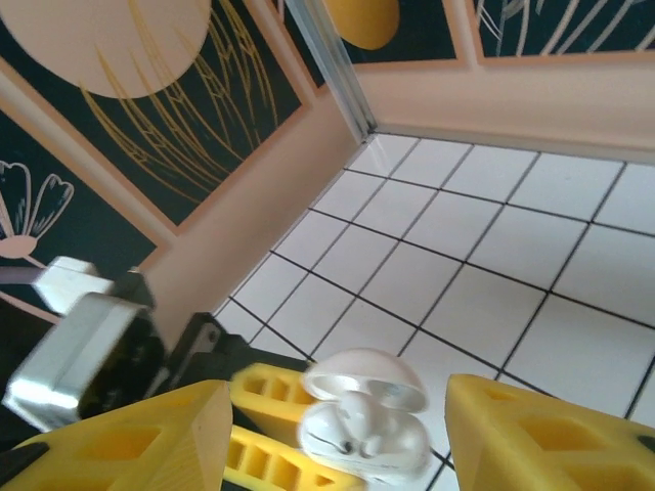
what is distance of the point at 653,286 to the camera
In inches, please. 15in
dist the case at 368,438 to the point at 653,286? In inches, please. 15in
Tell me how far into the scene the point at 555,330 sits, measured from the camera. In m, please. 0.39m
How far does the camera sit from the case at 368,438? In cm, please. 13cm
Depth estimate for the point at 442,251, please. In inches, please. 20in
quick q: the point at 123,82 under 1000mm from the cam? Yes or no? yes
